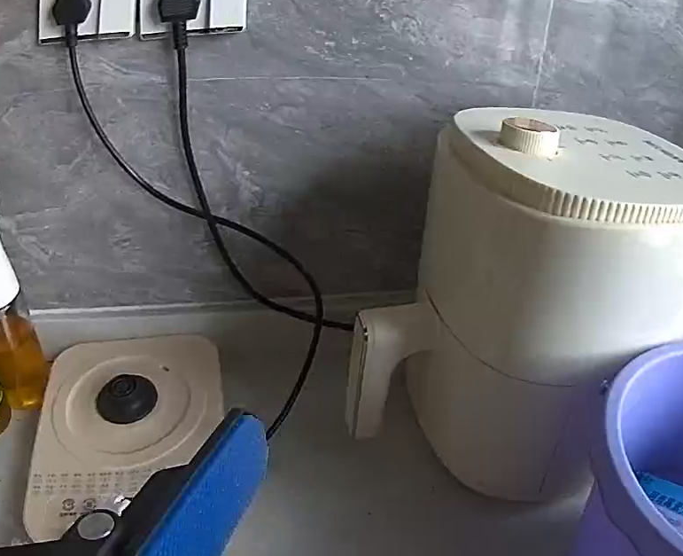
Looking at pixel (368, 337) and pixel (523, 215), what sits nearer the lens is pixel (523, 215).
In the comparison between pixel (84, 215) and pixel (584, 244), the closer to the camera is pixel (584, 244).
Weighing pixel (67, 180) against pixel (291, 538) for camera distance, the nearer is pixel (291, 538).
